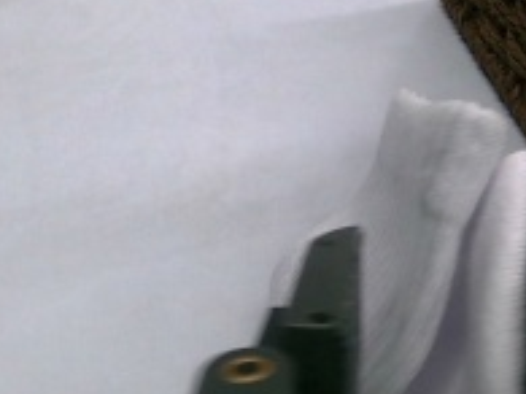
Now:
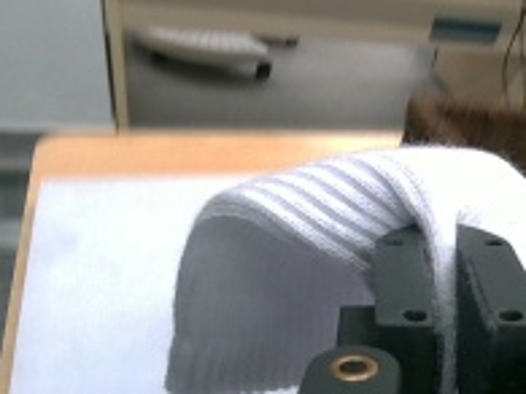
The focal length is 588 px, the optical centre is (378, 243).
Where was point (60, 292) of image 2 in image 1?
[8, 44]
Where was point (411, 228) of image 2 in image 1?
moved
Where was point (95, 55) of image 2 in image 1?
out of view
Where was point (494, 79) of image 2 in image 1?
out of view
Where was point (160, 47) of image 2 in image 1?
out of view
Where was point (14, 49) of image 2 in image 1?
out of view
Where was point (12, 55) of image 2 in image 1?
out of view
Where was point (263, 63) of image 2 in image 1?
out of view
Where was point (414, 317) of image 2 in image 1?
on the gripper
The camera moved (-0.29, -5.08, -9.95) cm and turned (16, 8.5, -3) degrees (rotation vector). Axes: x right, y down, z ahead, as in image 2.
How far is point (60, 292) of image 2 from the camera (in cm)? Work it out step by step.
Match in image 1: (8, 44)
Lens distortion: small
Corrected for the turn = (8, 44) rotated by (-16, -8.5, 3) degrees = (-91, 182)
Parallax in x = -91 - 60 = -151 px
Pixels from centre = -91 - 378 = -469 px
Depth = (focal length * move right - pixels from centre * move ahead) / parallax = (588 * (-0.29) - (-469) * (-9.95)) / (-151) = (-170.52 - 4666.55) / (-151) = -4837.07 / (-151) = 32.0 cm
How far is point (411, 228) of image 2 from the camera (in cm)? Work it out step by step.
Match in image 1: it moved, so can't triangulate
Depth by eye ≈ 12.3 cm
